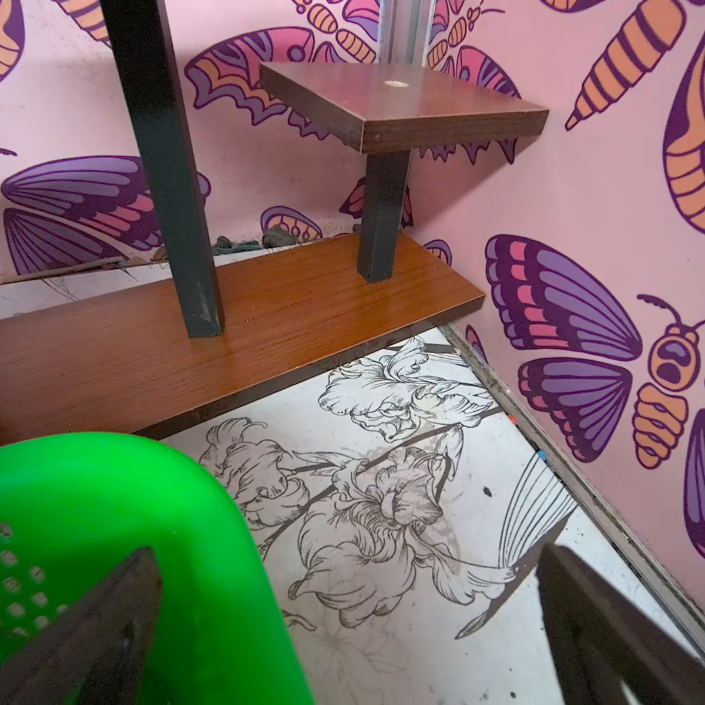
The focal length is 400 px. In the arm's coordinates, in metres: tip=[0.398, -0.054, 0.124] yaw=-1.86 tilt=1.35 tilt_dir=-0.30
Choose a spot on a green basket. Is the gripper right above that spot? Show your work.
Green basket: pixel (4, 532)
Where the gripper would land: (332, 699)
Gap right in the picture ≈ -0.114 m
Gap up in the picture ≈ 0.022 m
Picture right, in the arm's axes = (cos(yaw), sin(yaw)) = (cos(-1.86), sin(-1.86)) = (-0.285, -0.958)
Picture up, in the arm's axes = (-sin(yaw), cos(yaw)) = (0.958, -0.285)
Move = gap right · picture right + gap up · picture up = -0.114 · (-0.285, -0.958) + 0.022 · (0.958, -0.285) = (0.054, 0.103) m
Goal = tip + move = (0.398, -0.054) + (0.054, 0.103) = (0.452, 0.049) m
Length of the move = √(0.054² + 0.103²) = 0.116 m
Lined up (within 0.02 m)? 0.116 ≥ 0.02, so no
